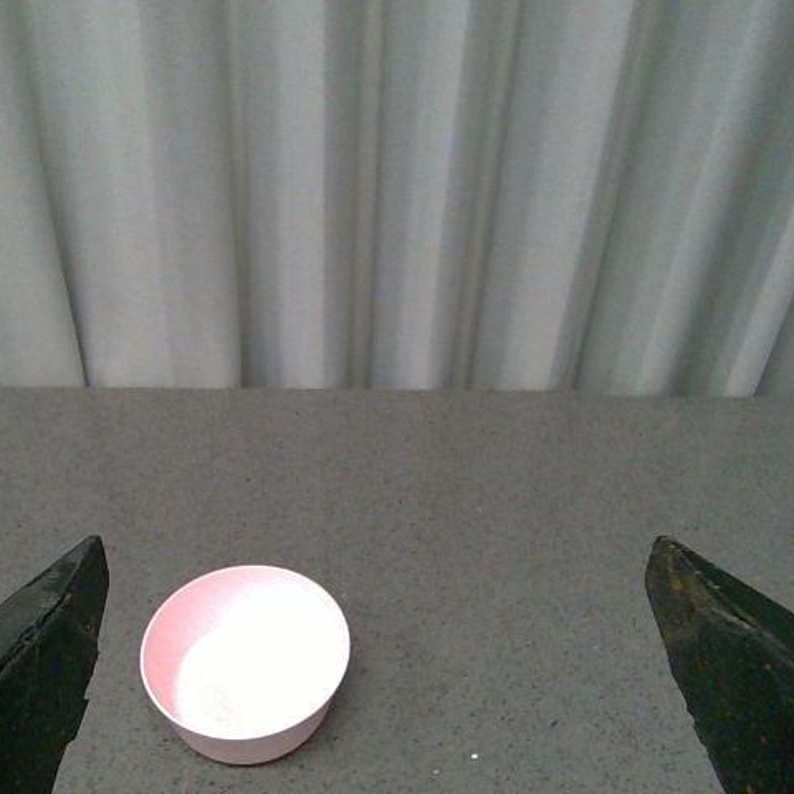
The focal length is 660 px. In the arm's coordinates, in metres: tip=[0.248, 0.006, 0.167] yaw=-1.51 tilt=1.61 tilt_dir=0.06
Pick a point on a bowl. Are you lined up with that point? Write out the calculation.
Bowl: at (245, 664)
Spot straight below the gripper: below the picture
Error right in the picture: about -0.055 m
Error up in the picture: about 0.222 m
Picture right, in the arm's axes = (cos(yaw), sin(yaw)) = (cos(-1.51), sin(-1.51)) = (0.061, -0.998)
Picture up, in the arm's axes = (-sin(yaw), cos(yaw)) = (0.998, 0.061)
Move = error right * picture right + error up * picture up = -0.055 * (0.061, -0.998) + 0.222 * (0.998, 0.061) = (0.218, 0.068) m
New position = tip + move = (0.248, 0.006) + (0.218, 0.068) = (0.466, 0.074) m
Length of the move = sqrt(0.218^2 + 0.068^2) = 0.228 m
Lined up (within 0.02 m)? 0.228 >= 0.02, so no
